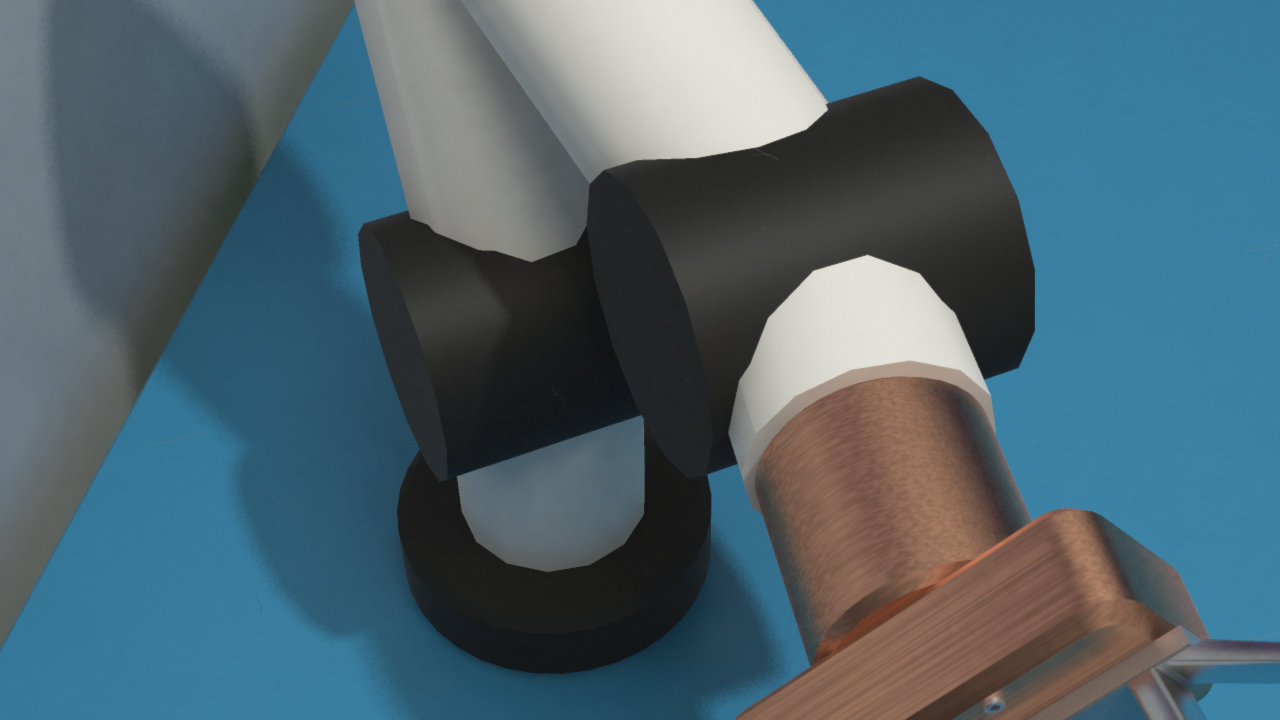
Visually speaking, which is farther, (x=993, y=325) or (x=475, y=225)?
(x=475, y=225)

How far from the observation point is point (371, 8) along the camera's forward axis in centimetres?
66.2

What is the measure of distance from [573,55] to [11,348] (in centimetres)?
32.5

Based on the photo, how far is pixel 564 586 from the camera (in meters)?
0.771

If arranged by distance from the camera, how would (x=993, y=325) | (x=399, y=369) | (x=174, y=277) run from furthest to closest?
1. (x=174, y=277)
2. (x=399, y=369)
3. (x=993, y=325)

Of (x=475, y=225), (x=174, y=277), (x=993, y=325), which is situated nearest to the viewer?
(x=993, y=325)

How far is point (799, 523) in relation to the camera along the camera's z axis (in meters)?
0.525

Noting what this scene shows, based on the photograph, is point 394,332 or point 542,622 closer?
point 394,332

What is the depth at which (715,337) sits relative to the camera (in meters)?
0.553

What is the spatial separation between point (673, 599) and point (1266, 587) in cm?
23.6

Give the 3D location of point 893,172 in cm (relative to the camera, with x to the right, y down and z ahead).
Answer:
(7.1, -5.2, 57.2)

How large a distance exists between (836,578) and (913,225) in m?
0.113

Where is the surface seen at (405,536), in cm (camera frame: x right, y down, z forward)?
(-9.1, 6.8, 79.1)

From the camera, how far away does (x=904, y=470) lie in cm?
51.5

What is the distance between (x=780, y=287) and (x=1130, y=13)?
0.559 metres

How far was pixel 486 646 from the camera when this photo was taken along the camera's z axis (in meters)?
0.778

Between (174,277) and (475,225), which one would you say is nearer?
(475,225)

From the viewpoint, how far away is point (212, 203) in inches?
38.65

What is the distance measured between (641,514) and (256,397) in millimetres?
196

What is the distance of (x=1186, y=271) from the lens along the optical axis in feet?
3.035

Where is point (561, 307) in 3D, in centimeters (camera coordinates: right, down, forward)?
(-2.6, -1.7, 67.7)

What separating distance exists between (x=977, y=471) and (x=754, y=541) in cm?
31.4

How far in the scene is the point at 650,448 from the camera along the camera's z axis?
0.816 m
